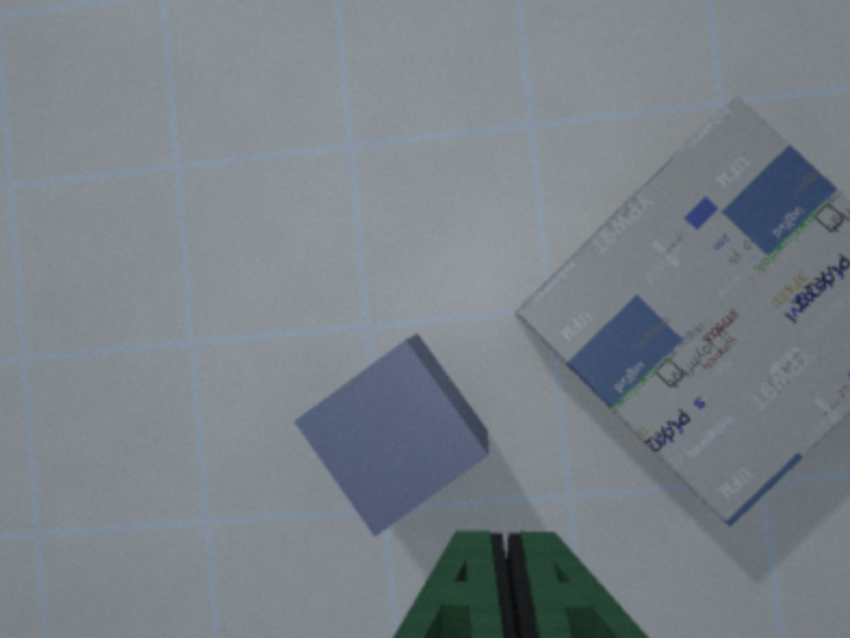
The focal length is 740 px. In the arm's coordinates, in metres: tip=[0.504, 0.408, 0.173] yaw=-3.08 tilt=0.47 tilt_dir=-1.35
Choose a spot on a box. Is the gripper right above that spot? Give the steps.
Box: pixel (736, 309)
Spot straight below the gripper: (491, 403)
Gap right in the image ≈ 0.069 m
Gap up in the image ≈ 0.032 m
Image right, in the arm's axes = (cos(yaw), sin(yaw)) = (cos(-3.08), sin(-3.08)) = (-0.998, -0.062)
Image up, in the arm's axes = (-sin(yaw), cos(yaw)) = (0.062, -0.998)
Move = gap right · image right + gap up · image up = 0.069 · (-0.998, -0.062) + 0.032 · (0.062, -0.998) = (-0.067, -0.036) m
Target = tip + move = (0.504, 0.408) + (-0.067, -0.036) = (0.437, 0.372) m
Length of the move = √((-0.067)² + (-0.036)²) = 0.076 m
Lined up (within 0.02 m)? 0.076 ≥ 0.02, so no
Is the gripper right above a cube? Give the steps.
Cube: pixel (395, 435)
Spot straight below the gripper: (491, 403)
Gap right in the image ≈ -0.026 m
Gap up in the image ≈ -0.003 m
Image right, in the arm's axes = (cos(yaw), sin(yaw)) = (cos(-3.08), sin(-3.08)) = (-0.998, -0.062)
Image up, in the arm's axes = (-sin(yaw), cos(yaw)) = (0.062, -0.998)
Move = gap right · image right + gap up · image up = -0.026 · (-0.998, -0.062) + (-0.003) · (0.062, -0.998) = (0.026, 0.005) m
Target = tip + move = (0.504, 0.408) + (0.026, 0.005) = (0.530, 0.413) m
Length of the move = √(0.026² + 0.005²) = 0.026 m
Lined up (within 0.02 m)? 0.026 ≥ 0.02, so no
